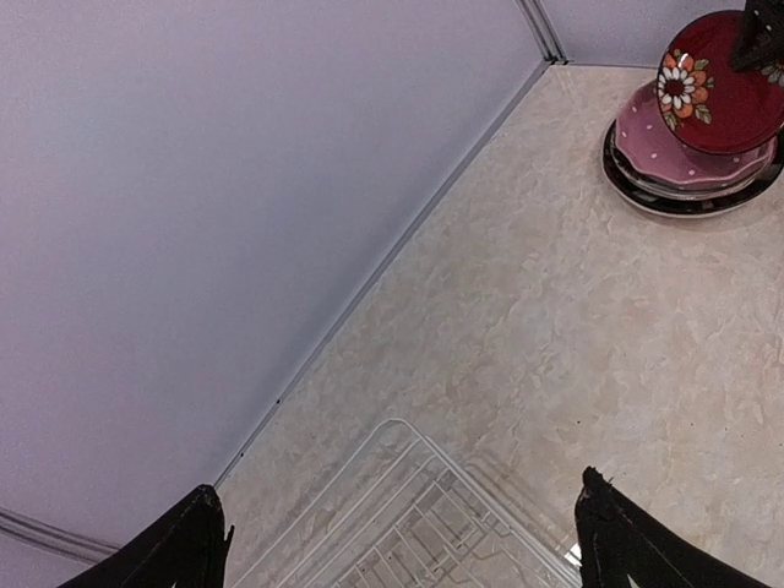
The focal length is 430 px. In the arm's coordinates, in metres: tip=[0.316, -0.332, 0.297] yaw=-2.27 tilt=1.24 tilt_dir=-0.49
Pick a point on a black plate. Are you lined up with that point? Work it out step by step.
Black plate: at (684, 208)
Spot straight below the gripper: (594, 557)
Gap right in the picture ~ 0.181 m
Gap up in the picture ~ 0.263 m
Picture right, in the arm's axes = (cos(yaw), sin(yaw)) = (cos(-2.27), sin(-2.27)) = (-0.644, -0.765)
Picture up, in the arm's axes = (-sin(yaw), cos(yaw)) = (0.765, -0.644)
Move = gap right * picture right + gap up * picture up = 0.181 * (-0.644, -0.765) + 0.263 * (0.765, -0.644) = (0.085, -0.308) m
Goal = tip + move = (0.316, -0.332) + (0.085, -0.308) = (0.401, -0.640) m
Length of the move = sqrt(0.085**2 + (-0.308)**2) = 0.320 m
Lined up (within 0.02 m)? 0.320 >= 0.02, so no
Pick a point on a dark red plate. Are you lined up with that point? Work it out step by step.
Dark red plate: at (723, 110)
Spot straight below the gripper: (594, 557)
Gap right in the picture ~ 0.257 m
Gap up in the picture ~ 0.293 m
Picture right, in the arm's axes = (cos(yaw), sin(yaw)) = (cos(-2.27), sin(-2.27)) = (-0.644, -0.765)
Picture up, in the arm's axes = (-sin(yaw), cos(yaw)) = (0.765, -0.644)
Move = gap right * picture right + gap up * picture up = 0.257 * (-0.644, -0.765) + 0.293 * (0.765, -0.644) = (0.059, -0.385) m
Goal = tip + move = (0.316, -0.332) + (0.059, -0.385) = (0.375, -0.717) m
Length of the move = sqrt(0.059**2 + (-0.385)**2) = 0.389 m
Lined up (within 0.02 m)? 0.389 >= 0.02, so no
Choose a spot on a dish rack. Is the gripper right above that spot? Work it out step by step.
Dish rack: at (401, 520)
Spot straight below the gripper: (594, 557)
Gap right in the picture ~ -0.180 m
Gap up in the picture ~ 0.069 m
Picture right, in the arm's axes = (cos(yaw), sin(yaw)) = (cos(-2.27), sin(-2.27)) = (-0.644, -0.765)
Picture up, in the arm's axes = (-sin(yaw), cos(yaw)) = (0.765, -0.644)
Move = gap right * picture right + gap up * picture up = -0.180 * (-0.644, -0.765) + 0.069 * (0.765, -0.644) = (0.169, 0.093) m
Goal = tip + move = (0.316, -0.332) + (0.169, 0.093) = (0.485, -0.239) m
Length of the move = sqrt(0.169**2 + 0.093**2) = 0.193 m
Lined up (within 0.02 m)? 0.193 >= 0.02, so no
